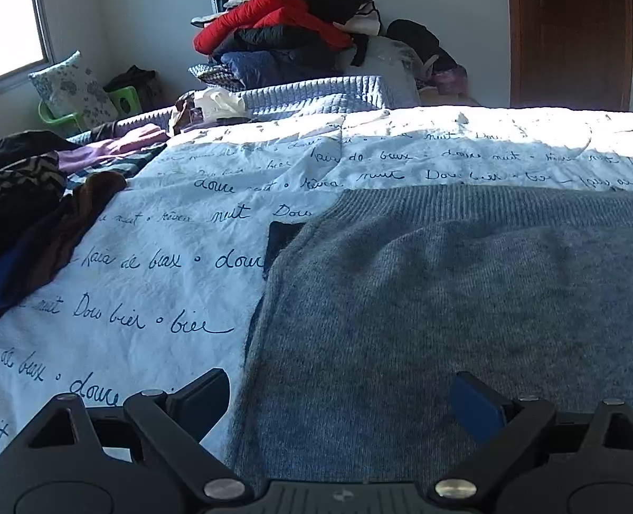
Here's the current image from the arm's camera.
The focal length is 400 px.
the point at [162, 74] further from lens than the grey sweater at [505, 309]
(1) No
(2) Yes

2

the bed at [146, 267] further from lens than the point at [577, 354]
(1) No
(2) Yes

2

the point at [587, 43] further from lens than the point at [190, 333]
(1) Yes
(2) No

1

the point at [236, 168] further from lens than the point at [416, 78]
(1) Yes
(2) No

2

